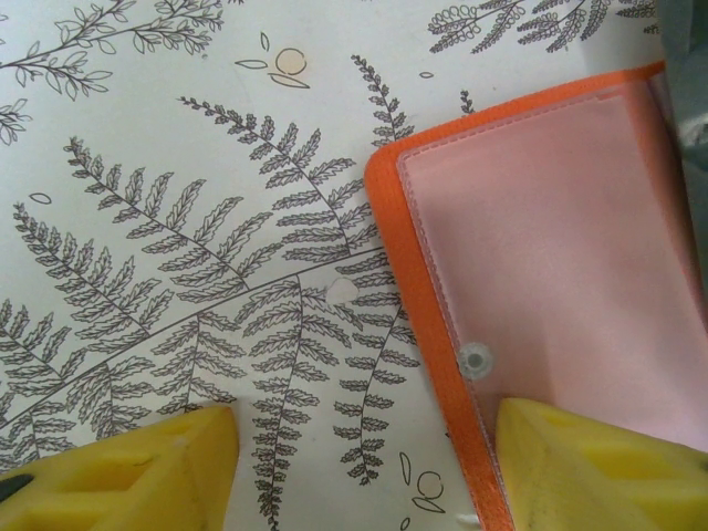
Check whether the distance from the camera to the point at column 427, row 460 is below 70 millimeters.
no

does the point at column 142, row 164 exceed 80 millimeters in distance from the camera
yes

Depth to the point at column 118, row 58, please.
approximately 106 millimeters

